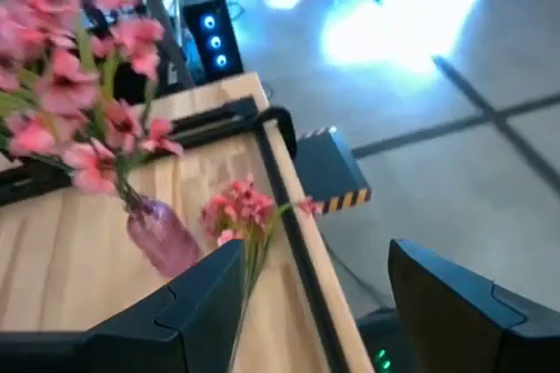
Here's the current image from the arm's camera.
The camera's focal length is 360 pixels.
Operator: In the photo, does the pink vase appear to the left of the hand?
Robot: Yes.
Operator: What's the approach-axis offset to the pink vase from the fingertips? Answer in centimetres. Reply in plain English.
Robot: 29.0 centimetres from the fingertips.
